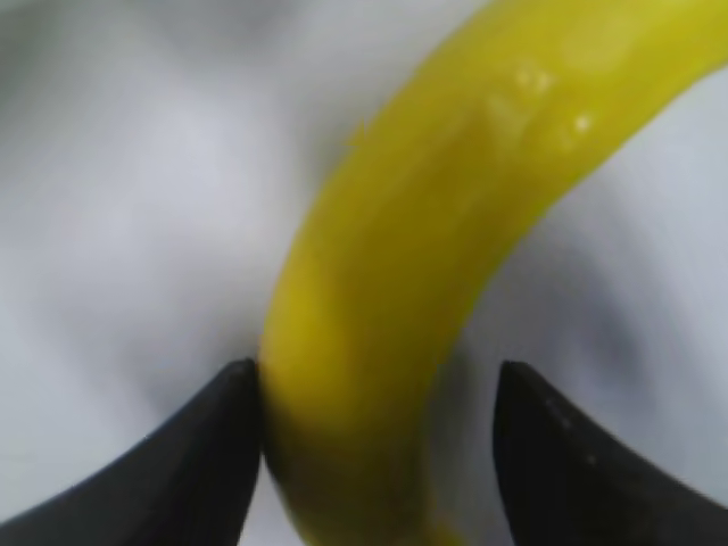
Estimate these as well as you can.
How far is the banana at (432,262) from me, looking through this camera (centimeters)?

Estimated at 9.6 centimeters.

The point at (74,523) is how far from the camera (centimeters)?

The depth is 6.4 centimeters.

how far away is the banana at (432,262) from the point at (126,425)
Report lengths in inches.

That's roughly 3.5 inches.

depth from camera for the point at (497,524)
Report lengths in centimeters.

Roughly 14.4 centimeters.

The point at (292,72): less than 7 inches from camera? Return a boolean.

True

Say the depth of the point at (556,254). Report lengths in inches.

About 5.0 inches.

